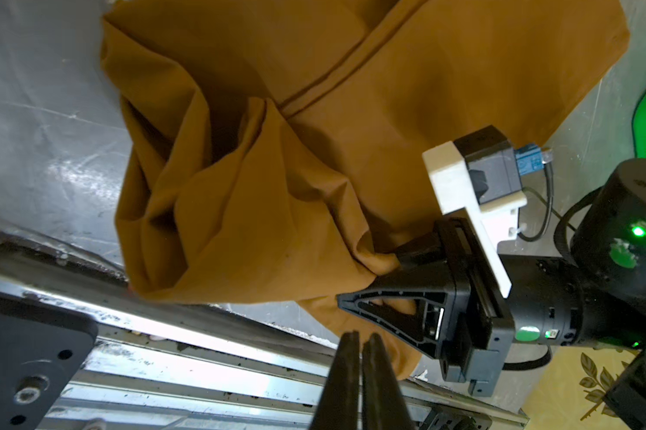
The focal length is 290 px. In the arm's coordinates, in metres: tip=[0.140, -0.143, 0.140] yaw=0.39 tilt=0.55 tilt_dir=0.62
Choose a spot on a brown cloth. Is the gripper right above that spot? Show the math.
Brown cloth: pixel (291, 85)
Spot straight below the gripper: (258, 203)
Gap right in the picture ≈ 0.024 m
Gap up in the picture ≈ 0.073 m
Picture right, in the arm's axes = (cos(yaw), sin(yaw)) = (cos(0.39), sin(0.39)) = (0.925, 0.380)
Picture up, in the arm's axes = (-sin(yaw), cos(yaw)) = (-0.380, 0.925)
Move = gap right · picture right + gap up · picture up = 0.024 · (0.925, 0.380) + 0.073 · (-0.380, 0.925) = (-0.006, 0.077) m
Target = tip + move = (0.140, -0.143) + (-0.006, 0.077) = (0.134, -0.066) m
Length of the move = √((-0.006)² + 0.077²) = 0.077 m
Lined up (within 0.02 m)? 0.077 ≥ 0.02, so no
